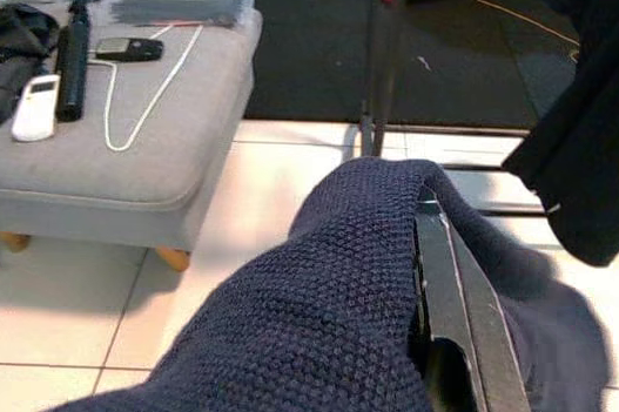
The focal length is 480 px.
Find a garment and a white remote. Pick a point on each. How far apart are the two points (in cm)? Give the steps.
Garment: at (301, 336), depth ≈ 6.6 cm
White remote: at (35, 113), depth ≈ 73.9 cm
Gap across the image ≈ 48.5 cm
Depth gap = 73.9 - 6.6 = 67.3 cm
Total distance = sqrt(gap across the image^2 + depth gap^2) = sqrt(48.5^2 + 67.3^2) = 83.0 cm
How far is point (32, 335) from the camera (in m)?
0.870
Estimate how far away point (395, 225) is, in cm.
8.6
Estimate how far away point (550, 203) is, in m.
0.808
